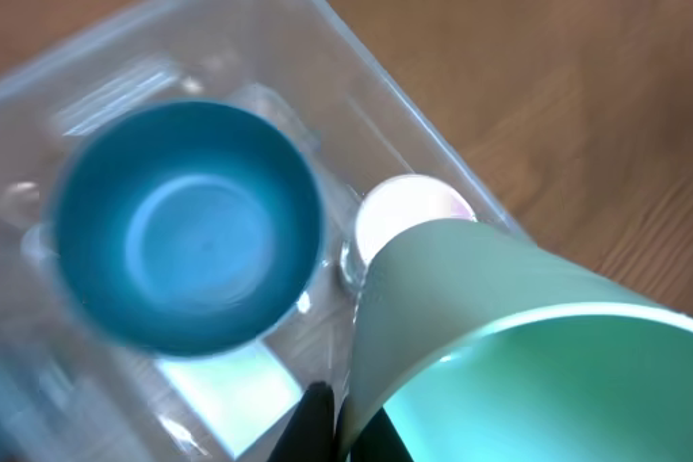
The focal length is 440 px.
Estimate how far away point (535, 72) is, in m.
0.46
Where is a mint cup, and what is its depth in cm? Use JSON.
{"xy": [548, 384], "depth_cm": 12.5}
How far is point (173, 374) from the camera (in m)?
0.34
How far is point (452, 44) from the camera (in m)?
0.45
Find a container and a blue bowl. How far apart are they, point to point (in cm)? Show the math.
Container: at (121, 417), depth ≈ 33.2 cm
Blue bowl: at (187, 216), depth ≈ 33.8 cm
Offset across the image ≈ 16.2 cm
Depth offset = 33.8 - 33.2 = 0.6 cm
Total distance = sqrt(offset across the image^2 + depth offset^2) = sqrt(16.2^2 + 0.6^2) = 16.2 cm
